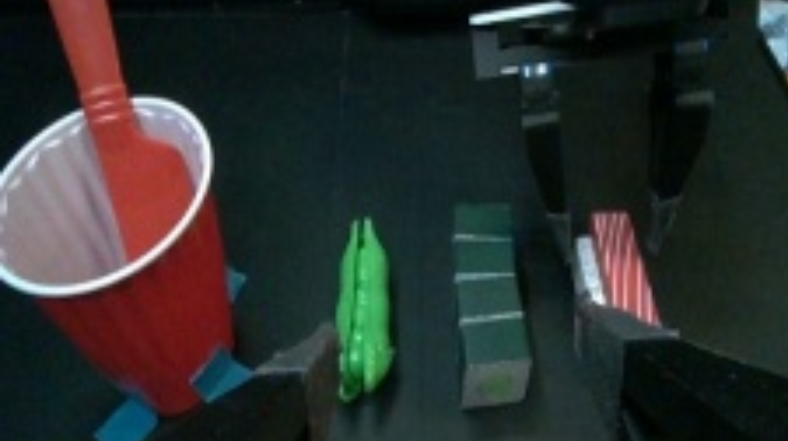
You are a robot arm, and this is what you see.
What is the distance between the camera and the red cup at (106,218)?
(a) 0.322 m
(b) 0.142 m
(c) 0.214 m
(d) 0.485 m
(a)
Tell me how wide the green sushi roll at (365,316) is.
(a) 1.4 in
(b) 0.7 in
(a)
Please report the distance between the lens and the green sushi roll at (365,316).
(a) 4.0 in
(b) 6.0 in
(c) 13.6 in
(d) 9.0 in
(c)
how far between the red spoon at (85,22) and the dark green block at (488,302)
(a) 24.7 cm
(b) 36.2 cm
(a)
